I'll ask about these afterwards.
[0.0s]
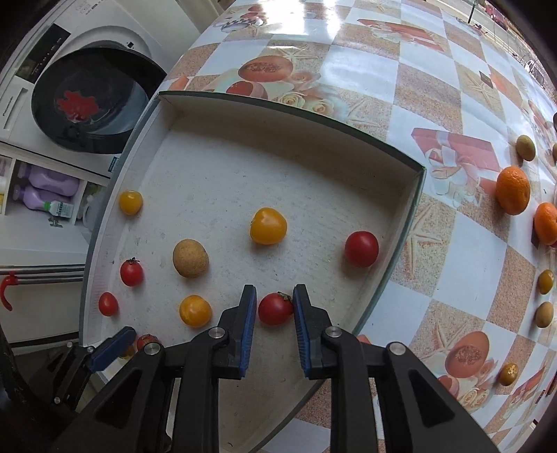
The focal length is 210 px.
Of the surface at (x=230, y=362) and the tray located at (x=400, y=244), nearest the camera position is the surface at (x=230, y=362).
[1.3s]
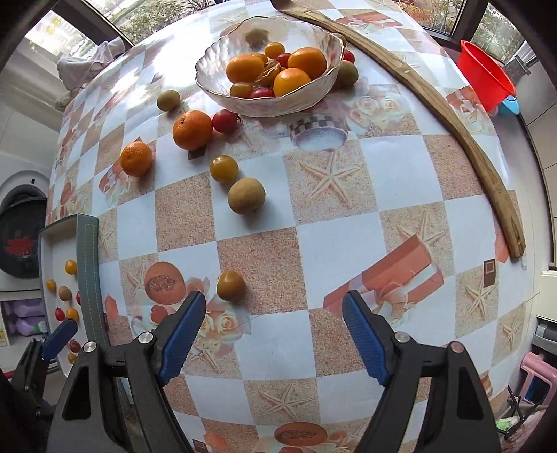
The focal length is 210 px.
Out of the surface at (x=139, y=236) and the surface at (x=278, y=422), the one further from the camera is the surface at (x=139, y=236).
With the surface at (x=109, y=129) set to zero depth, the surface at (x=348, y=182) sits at -0.07 m.
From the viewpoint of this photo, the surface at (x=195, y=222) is 0.18 m away.
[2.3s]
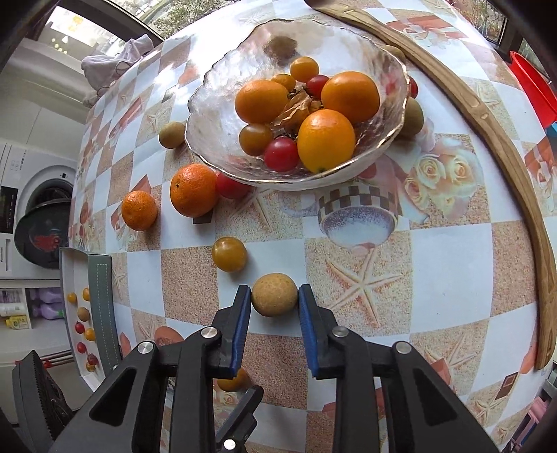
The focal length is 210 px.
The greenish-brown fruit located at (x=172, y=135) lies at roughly 0.16 m from the camera.
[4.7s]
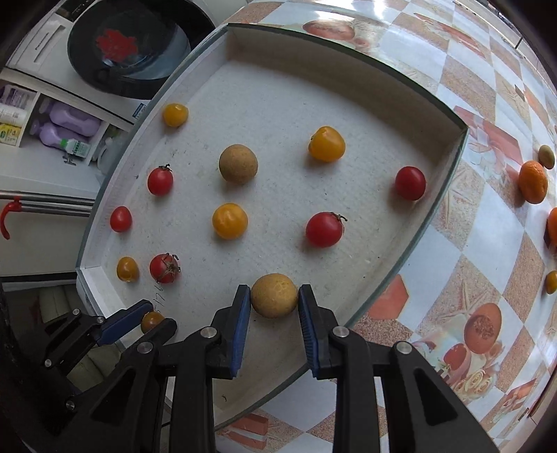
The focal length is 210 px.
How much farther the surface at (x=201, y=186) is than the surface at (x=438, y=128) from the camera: 0.05 m.
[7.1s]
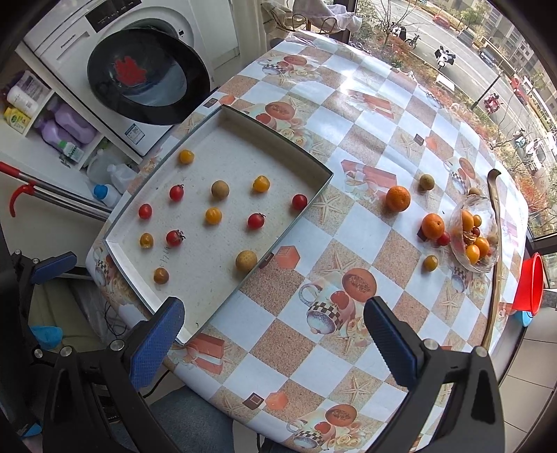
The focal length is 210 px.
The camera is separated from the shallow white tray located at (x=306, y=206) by 0.25 m.
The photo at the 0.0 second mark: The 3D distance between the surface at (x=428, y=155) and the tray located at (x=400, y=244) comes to 0.08 m.
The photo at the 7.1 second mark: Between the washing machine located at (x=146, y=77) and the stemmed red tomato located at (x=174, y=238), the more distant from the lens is the washing machine.
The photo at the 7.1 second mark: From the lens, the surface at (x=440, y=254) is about 0.26 m away.
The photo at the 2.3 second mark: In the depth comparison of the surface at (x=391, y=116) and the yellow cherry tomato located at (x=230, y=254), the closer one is the surface at (x=391, y=116).
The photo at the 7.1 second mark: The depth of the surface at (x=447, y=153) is 0.29 m.
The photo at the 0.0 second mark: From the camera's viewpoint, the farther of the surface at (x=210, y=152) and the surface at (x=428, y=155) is the surface at (x=210, y=152).
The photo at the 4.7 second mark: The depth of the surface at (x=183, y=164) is 0.15 m.
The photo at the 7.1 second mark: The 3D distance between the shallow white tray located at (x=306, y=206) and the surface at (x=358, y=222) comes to 0.08 m.
